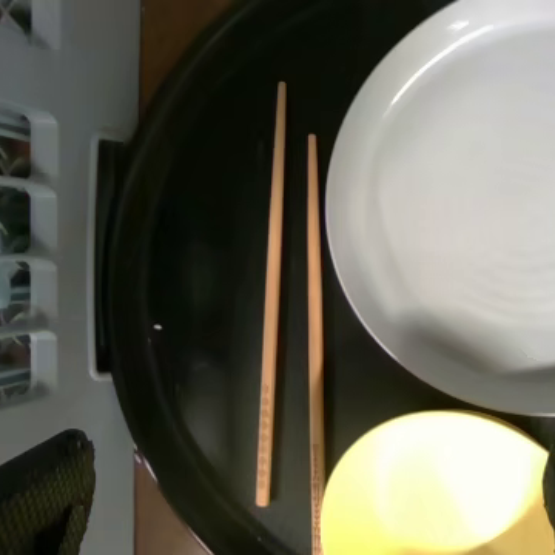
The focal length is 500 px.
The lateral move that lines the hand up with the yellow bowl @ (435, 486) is 5.9 cm to the right.
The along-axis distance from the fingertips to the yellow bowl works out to 11.4 cm.
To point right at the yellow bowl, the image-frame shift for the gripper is down.
